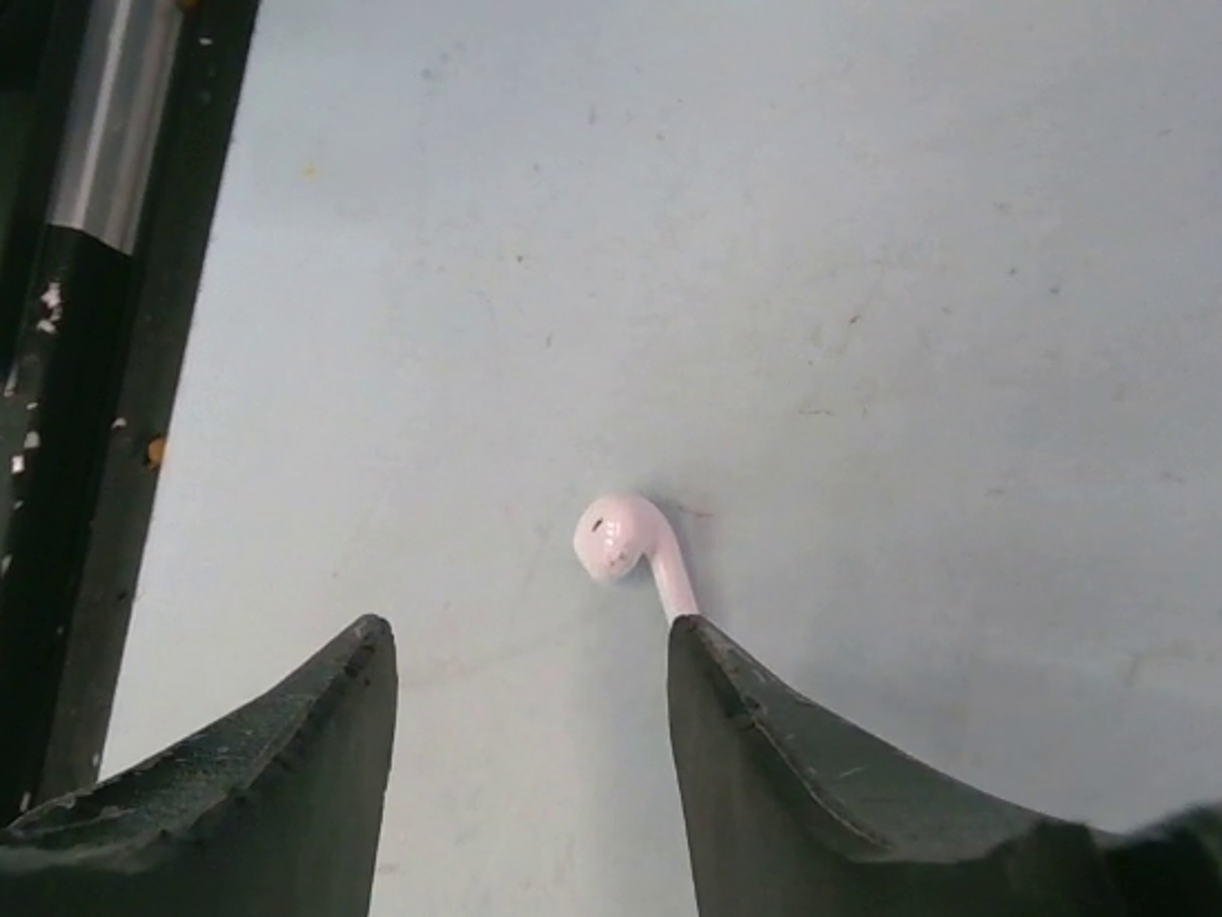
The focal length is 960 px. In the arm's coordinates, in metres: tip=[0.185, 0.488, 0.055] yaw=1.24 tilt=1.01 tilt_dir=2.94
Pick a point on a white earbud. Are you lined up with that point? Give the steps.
White earbud: at (624, 533)
Spot straight below the gripper: (578, 634)
Error right in the image ≈ 0.011 m
Error up in the image ≈ 0.020 m
Image right, in the arm's axes = (cos(yaw), sin(yaw)) = (cos(1.24), sin(1.24)) = (0.325, 0.946)
Image up, in the arm's axes = (-sin(yaw), cos(yaw)) = (-0.946, 0.325)
Move = error right · image right + error up · image up = 0.011 · (0.325, 0.946) + 0.020 · (-0.946, 0.325) = (-0.015, 0.017) m
New position = tip + move = (0.185, 0.488) + (-0.015, 0.017) = (0.170, 0.505) m
Length of the move = √((-0.015)² + 0.017²) = 0.023 m
Lined up (within 0.02 m)? 0.023 ≥ 0.02, so no
